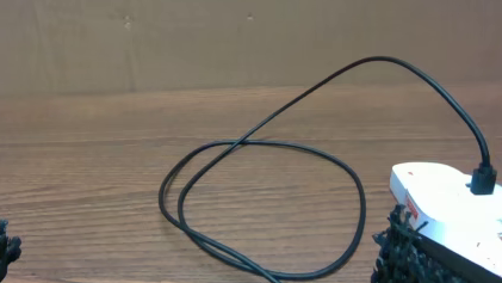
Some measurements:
Prompt: How far in the gripper's pointing direction does the white power strip at pixel (x=470, y=220) lie beyond the fingertips?
Response: Around 13.9 centimetres

Prompt: Must the jaws be moved left so they line up with the white power strip at pixel (x=470, y=220)?
Response: No

